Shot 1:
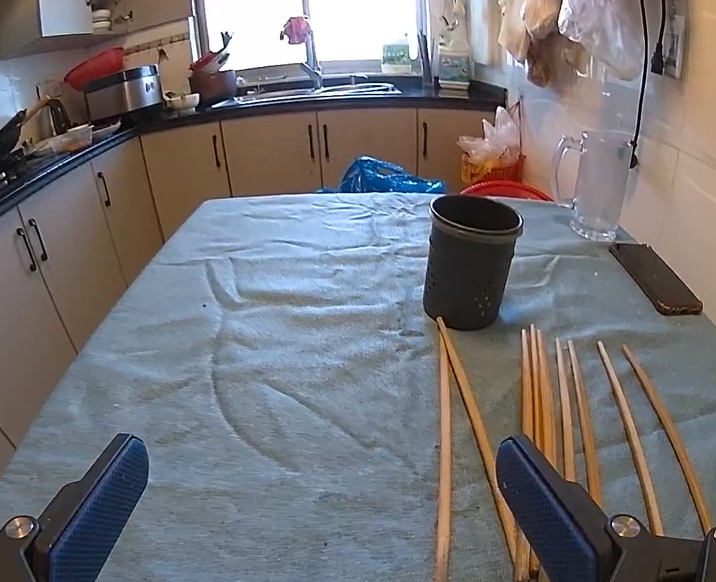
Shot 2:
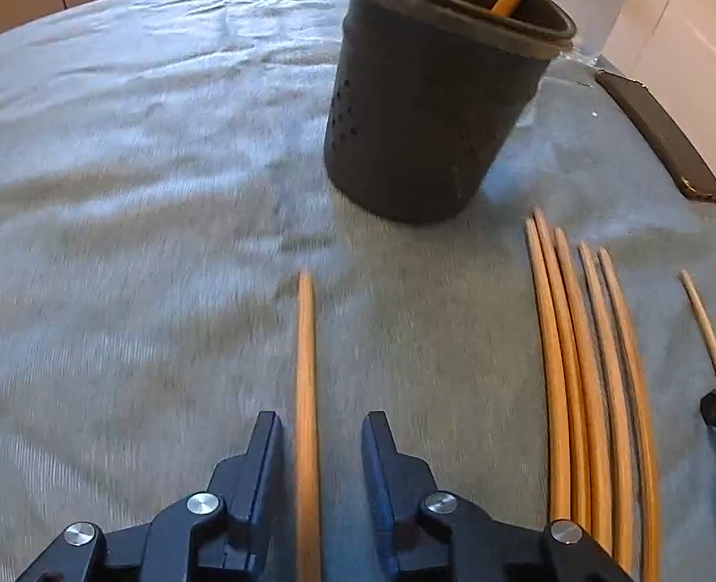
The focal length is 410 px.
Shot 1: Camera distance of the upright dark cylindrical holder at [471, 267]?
33.1 cm
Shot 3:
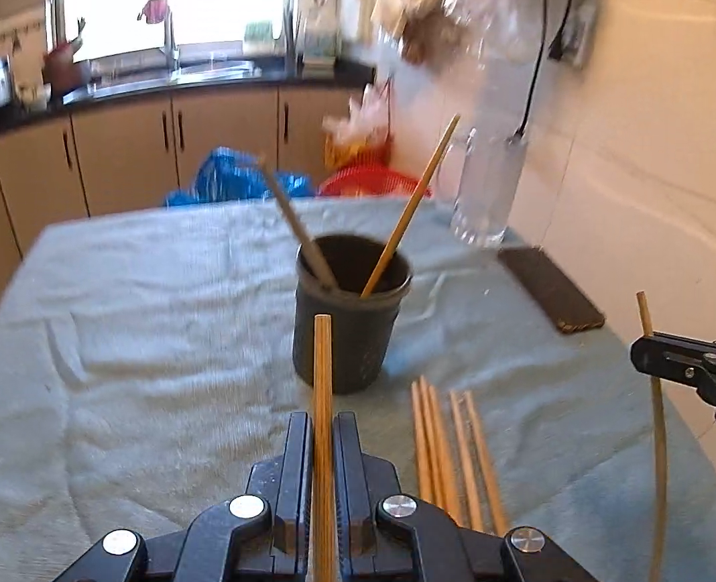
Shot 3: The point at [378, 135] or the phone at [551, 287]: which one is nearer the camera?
the phone at [551, 287]
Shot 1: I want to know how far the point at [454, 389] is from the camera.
30.5 cm
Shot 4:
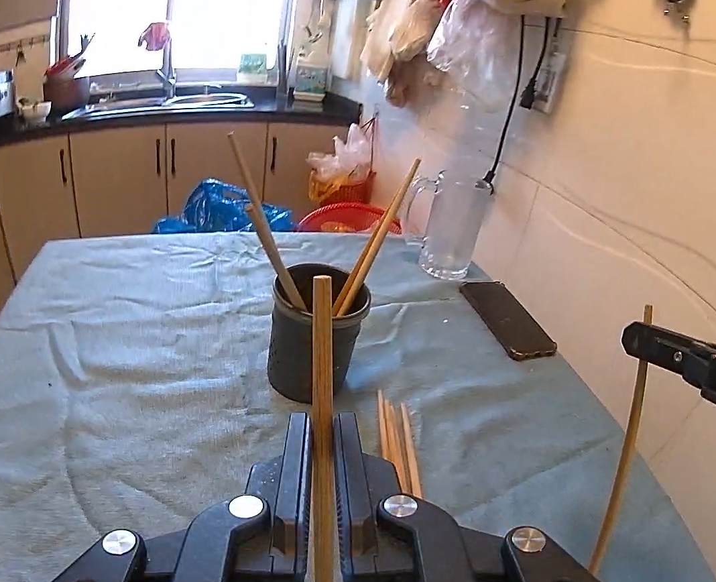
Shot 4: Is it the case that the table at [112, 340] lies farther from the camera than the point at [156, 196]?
no
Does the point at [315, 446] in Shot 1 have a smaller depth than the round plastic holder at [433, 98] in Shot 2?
no
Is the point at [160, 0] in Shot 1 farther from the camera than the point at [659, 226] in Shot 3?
yes
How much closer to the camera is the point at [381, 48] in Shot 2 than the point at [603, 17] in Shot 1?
45.0 cm
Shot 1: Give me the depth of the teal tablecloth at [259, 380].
31.0 cm
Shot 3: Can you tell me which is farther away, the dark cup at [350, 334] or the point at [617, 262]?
the point at [617, 262]
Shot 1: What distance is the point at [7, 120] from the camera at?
112.9 cm
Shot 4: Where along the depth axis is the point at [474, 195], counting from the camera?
55.9 cm
